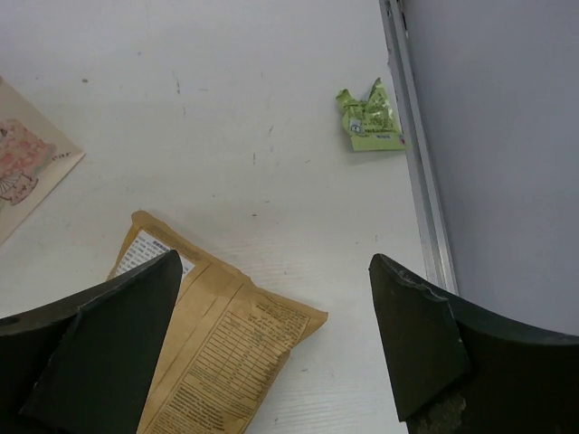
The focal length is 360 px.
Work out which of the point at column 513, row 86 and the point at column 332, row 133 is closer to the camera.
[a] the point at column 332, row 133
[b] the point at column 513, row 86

b

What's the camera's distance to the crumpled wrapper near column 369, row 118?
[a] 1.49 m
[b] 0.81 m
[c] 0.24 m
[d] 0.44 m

d

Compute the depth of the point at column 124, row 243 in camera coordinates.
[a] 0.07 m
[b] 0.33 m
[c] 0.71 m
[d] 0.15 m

b

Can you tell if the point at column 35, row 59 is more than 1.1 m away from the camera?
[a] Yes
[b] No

b

